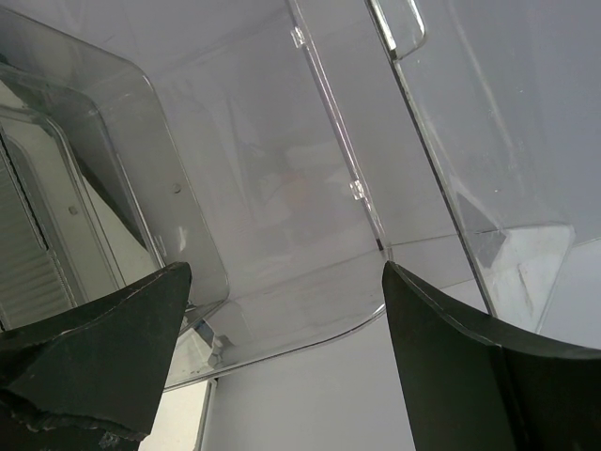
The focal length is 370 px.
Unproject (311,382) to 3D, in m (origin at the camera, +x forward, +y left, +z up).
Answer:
(0.576, -0.016, -0.238)

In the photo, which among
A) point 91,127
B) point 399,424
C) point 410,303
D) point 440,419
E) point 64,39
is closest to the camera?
point 440,419

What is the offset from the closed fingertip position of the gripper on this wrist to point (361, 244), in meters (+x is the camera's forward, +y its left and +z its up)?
(0.164, -0.058, 0.005)

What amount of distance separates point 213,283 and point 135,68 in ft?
0.708

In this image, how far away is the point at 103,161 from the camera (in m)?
0.379

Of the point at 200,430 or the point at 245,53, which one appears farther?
the point at 200,430

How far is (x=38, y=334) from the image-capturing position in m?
0.076

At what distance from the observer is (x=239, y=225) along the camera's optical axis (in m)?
0.351

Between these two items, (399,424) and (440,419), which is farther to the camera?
(399,424)

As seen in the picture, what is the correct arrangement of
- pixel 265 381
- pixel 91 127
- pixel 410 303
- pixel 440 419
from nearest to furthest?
pixel 440 419
pixel 410 303
pixel 91 127
pixel 265 381

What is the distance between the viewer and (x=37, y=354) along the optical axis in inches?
2.54

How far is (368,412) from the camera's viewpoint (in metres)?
0.504

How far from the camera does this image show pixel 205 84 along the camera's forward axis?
1.102ft

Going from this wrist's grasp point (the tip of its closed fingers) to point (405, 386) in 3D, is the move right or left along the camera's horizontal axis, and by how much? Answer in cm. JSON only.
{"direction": "right", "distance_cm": 4.1}

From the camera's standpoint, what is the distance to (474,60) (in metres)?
0.394

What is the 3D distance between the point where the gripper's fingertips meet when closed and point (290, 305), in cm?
19.5

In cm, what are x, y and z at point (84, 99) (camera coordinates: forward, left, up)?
(34.8, 20.6, 12.6)

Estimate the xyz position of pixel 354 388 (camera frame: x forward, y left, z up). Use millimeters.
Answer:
(539, -79, -231)

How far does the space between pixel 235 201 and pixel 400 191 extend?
0.834ft

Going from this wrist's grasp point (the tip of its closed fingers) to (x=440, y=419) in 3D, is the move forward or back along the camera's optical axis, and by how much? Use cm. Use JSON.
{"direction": "back", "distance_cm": 5.9}

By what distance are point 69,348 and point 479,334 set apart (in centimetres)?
8.5

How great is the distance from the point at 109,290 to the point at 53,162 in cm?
14.6

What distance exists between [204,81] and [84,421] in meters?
0.316

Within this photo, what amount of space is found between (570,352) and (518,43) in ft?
1.414

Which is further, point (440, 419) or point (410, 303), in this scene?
point (410, 303)

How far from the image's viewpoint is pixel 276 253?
342 millimetres

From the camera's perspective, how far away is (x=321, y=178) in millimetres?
318
